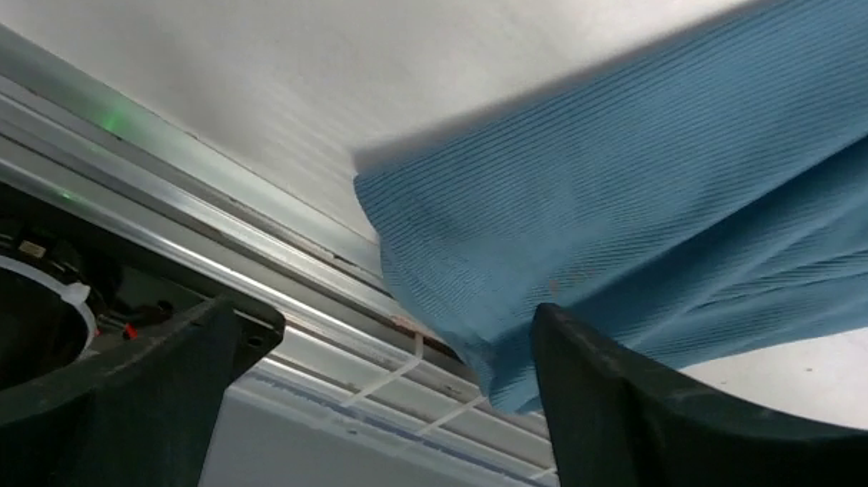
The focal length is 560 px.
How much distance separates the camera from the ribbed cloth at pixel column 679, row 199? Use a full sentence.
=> The camera is separated from the ribbed cloth by 6.9 inches.
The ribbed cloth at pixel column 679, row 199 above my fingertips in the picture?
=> Yes.
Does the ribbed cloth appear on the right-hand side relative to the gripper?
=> Yes.
